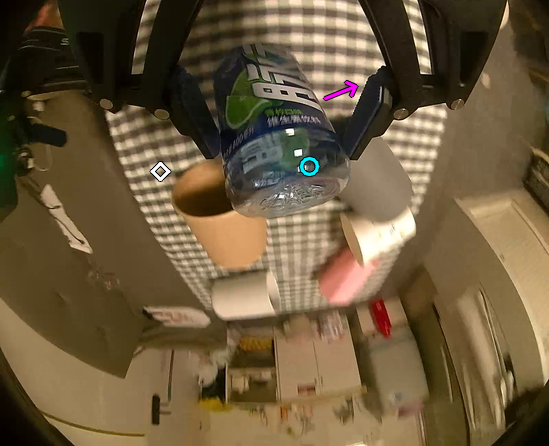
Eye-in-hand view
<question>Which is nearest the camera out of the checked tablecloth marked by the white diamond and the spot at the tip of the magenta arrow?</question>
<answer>The spot at the tip of the magenta arrow is in front.</answer>
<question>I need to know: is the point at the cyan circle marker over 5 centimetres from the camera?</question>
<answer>yes</answer>
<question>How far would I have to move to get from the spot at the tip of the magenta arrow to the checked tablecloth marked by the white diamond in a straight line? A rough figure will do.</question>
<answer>Straight line: 22 centimetres.</answer>
